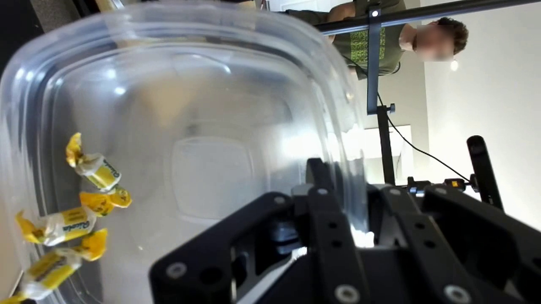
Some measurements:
Could you estimate how far point (441, 258) is from the camera?
About 0.08 m.
How far does point (513, 190) lie from the point of view of this shot?
About 2.45 m.
Between point (441, 258) and point (412, 99), what's the distance?
About 3.52 m.
